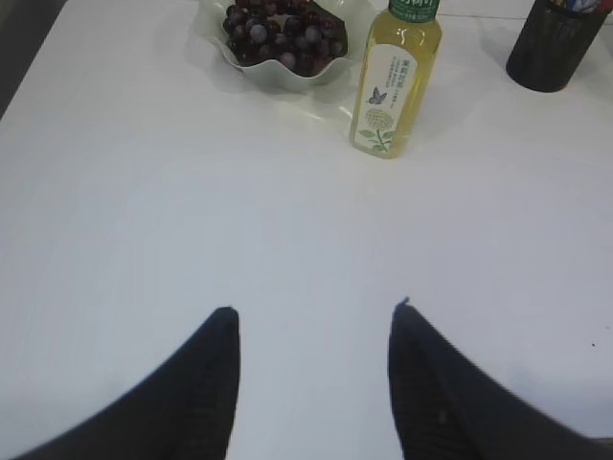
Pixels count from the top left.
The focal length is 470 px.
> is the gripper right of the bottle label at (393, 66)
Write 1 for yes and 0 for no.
0
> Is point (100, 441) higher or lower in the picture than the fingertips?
lower
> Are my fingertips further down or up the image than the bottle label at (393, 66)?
down
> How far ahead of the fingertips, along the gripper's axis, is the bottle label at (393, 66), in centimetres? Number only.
30.4
